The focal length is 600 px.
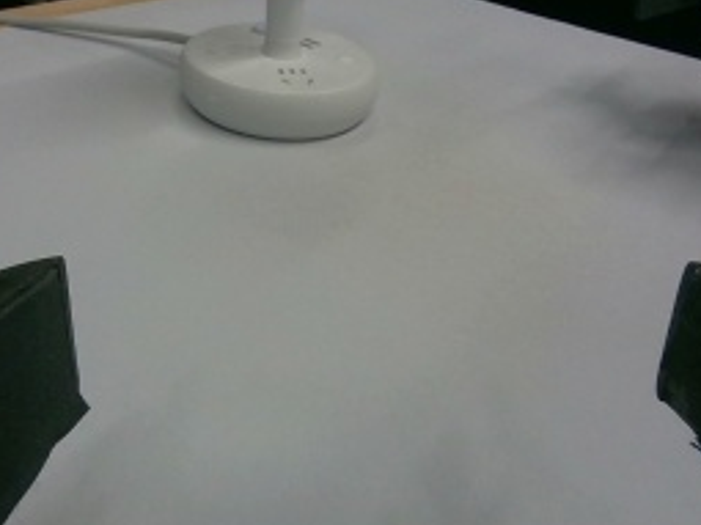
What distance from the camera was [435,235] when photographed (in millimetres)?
277

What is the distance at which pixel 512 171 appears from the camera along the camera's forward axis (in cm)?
33.6

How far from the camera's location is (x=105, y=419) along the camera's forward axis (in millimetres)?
175

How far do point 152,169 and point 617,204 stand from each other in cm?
24.1

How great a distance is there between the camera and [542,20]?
0.589 meters

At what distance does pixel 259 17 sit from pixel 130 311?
362mm

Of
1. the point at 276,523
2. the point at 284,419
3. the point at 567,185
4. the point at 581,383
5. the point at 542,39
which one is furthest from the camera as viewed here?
the point at 542,39

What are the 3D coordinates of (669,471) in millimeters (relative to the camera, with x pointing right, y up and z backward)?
(99, -65, -193)

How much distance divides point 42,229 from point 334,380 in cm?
14.0

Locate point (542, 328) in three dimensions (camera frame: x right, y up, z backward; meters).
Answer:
(0.074, -0.026, -0.237)

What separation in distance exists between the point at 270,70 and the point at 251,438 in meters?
0.220

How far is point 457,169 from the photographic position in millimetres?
331

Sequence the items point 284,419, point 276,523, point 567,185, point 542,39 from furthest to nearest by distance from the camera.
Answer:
point 542,39 > point 567,185 > point 284,419 > point 276,523

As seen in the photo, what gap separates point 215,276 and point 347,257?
0.057m

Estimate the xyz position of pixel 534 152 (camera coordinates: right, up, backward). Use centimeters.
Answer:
(10.8, 6.5, -36.0)

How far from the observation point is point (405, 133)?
357 mm

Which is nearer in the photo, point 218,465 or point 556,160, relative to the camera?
point 218,465

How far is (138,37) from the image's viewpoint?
42.0 cm

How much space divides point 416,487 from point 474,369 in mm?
55

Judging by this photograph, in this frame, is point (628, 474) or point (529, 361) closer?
point (628, 474)

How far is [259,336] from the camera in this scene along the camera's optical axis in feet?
0.692

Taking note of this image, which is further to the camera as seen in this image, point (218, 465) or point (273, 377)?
point (273, 377)

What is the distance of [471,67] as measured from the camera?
45.9 centimetres
